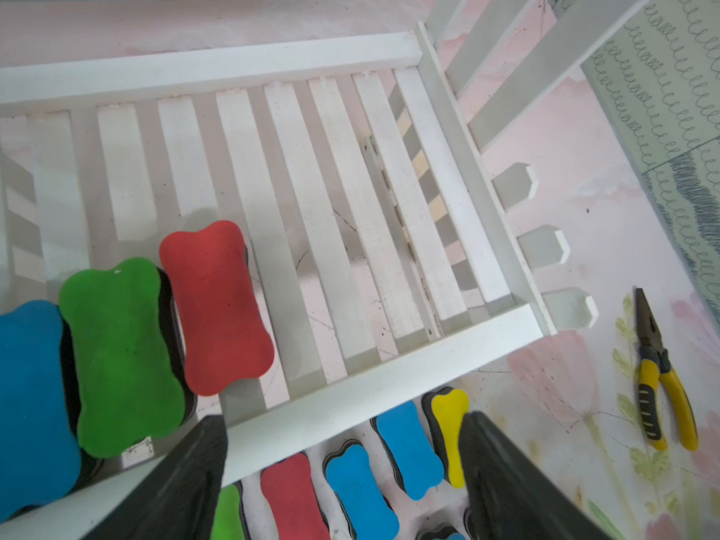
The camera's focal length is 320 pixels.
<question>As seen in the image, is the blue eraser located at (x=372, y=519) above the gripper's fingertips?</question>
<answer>no</answer>
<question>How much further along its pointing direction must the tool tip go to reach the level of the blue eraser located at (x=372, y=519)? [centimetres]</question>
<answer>7.1 cm</answer>
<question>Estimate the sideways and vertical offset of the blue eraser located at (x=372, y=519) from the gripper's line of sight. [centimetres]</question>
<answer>2.3 cm to the right, 20.0 cm down</answer>
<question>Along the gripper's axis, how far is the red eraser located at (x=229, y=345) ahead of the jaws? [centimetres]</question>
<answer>4.4 cm</answer>
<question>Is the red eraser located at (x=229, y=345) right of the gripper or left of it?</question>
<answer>left</answer>
